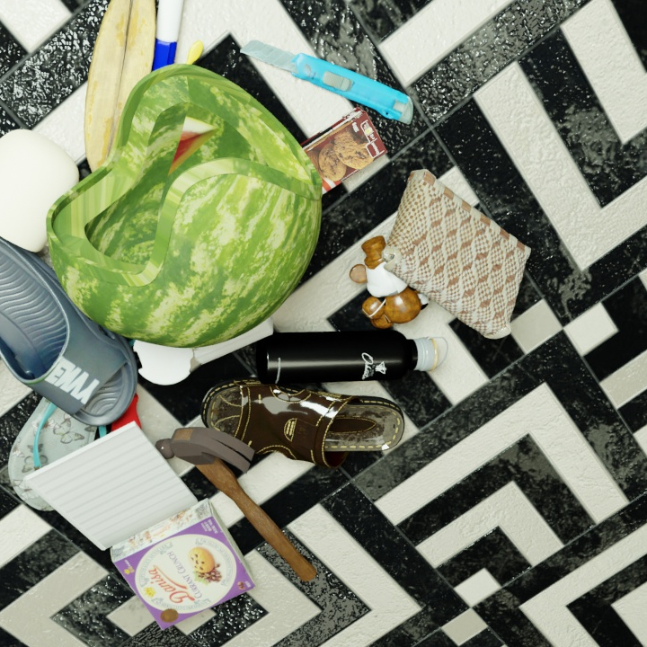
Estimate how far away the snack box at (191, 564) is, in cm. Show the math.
Opposite edges: (131, 588), (232, 537)
Actual span across the line of sight: about 15.2 cm
Span in the image = sqrt((232 - 131)^2 + (588 - 537)^2) = 113 px
Focal length: about 820 px
Distance from the camera = focal length * actual span / span in the image = 820 * 15.2 / 113 = 110.3 cm
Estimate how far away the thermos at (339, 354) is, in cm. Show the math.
Opposite edges: (256, 358), (444, 354)
Actual span across the line of sight: about 22.6 cm
Span in the image = sqrt((444 - 256)^2 + (358 - 354)^2) = 188 px
Distance from the camera = focal length * actual span / span in the image = 820 * 22.6 / 188 = 98.6 cm
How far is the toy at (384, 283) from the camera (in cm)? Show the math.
Opposite edges: (362, 243), (414, 318)
Actual span across the line of sight: about 10.5 cm
Span in the image = sqrt((414 - 362)^2 + (318 - 243)^2) = 91 px
Distance from the camera = focal length * actual span / span in the image = 820 * 10.5 / 91 = 94.6 cm
